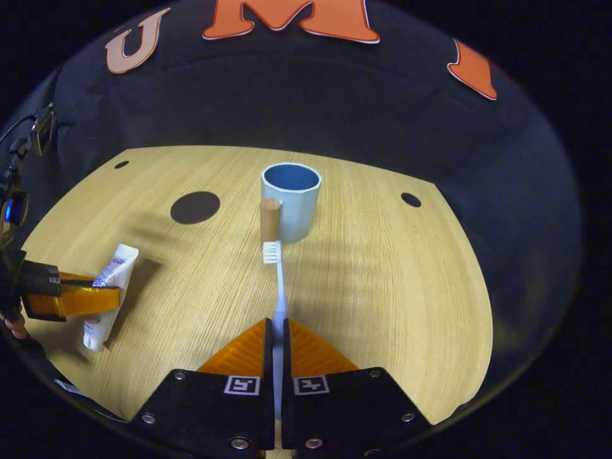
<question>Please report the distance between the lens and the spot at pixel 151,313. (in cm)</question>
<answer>Somewhere near 16.7 cm.</answer>
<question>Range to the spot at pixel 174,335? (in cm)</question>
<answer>15.7 cm.</answer>
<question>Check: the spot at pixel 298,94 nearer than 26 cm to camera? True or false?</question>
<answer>false</answer>
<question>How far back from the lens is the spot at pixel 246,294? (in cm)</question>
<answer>I'd say 21.5 cm.</answer>
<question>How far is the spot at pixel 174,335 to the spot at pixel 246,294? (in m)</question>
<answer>That's roughly 0.101 m.</answer>
